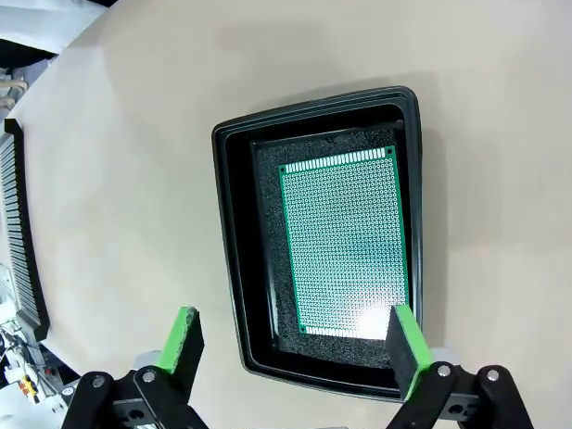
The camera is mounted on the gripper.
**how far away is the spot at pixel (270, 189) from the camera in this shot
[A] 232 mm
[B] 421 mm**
A

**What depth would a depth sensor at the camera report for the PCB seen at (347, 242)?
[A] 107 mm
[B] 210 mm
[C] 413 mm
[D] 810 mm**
B

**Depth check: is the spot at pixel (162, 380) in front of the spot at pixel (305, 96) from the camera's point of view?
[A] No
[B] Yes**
B

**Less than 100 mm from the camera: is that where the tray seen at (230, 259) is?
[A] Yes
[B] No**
B

